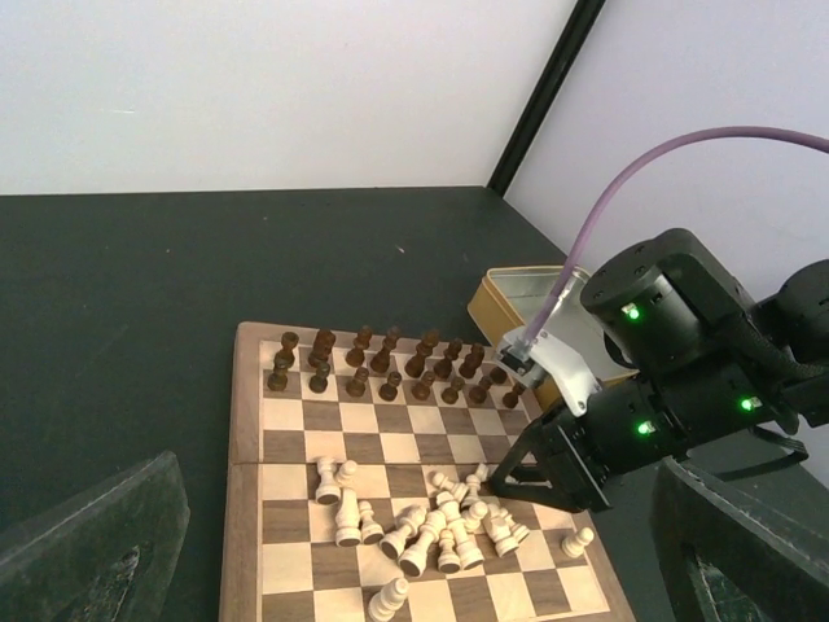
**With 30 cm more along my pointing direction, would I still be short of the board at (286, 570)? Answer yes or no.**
no

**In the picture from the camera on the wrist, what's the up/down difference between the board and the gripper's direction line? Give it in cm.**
down 20.6 cm

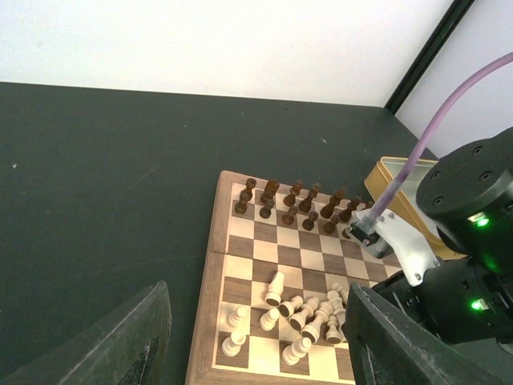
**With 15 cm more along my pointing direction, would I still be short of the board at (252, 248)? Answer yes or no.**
yes

